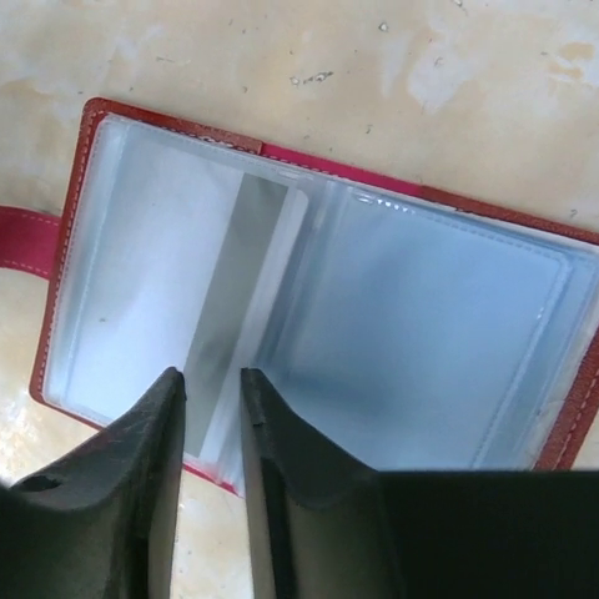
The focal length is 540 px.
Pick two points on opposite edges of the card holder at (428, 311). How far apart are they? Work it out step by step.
Actual span ≈ 16.3 cm
Edge pixels: (48, 260), (593, 410)
Span in pixels = √((593 - 48)² + (410 - 260)²) = 565 px
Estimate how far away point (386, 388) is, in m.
0.145
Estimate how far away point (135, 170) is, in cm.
16.2
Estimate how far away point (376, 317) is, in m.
0.145
